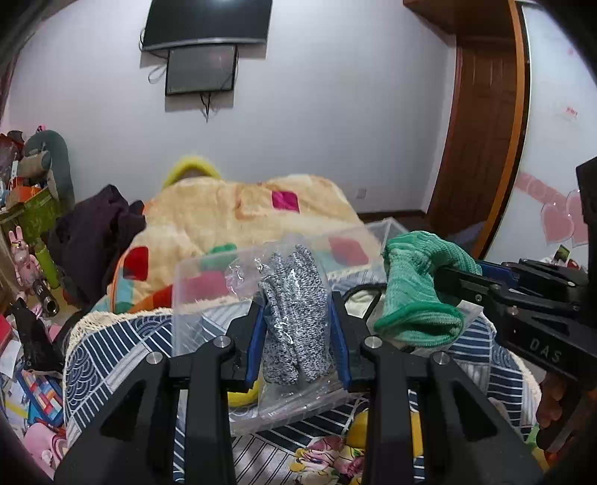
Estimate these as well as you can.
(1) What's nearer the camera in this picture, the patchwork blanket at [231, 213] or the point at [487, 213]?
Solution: the patchwork blanket at [231, 213]
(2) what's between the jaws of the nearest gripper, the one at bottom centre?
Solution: speckled grey knit item in a clear plastic bag
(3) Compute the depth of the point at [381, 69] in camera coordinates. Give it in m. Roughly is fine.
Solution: 1.28 meters
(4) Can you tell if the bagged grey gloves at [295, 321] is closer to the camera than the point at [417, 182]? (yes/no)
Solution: yes
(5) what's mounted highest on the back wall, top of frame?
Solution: It's a black flat screen, probably a TV.
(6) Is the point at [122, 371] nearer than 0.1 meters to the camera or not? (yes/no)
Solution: no
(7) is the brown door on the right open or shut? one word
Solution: Open
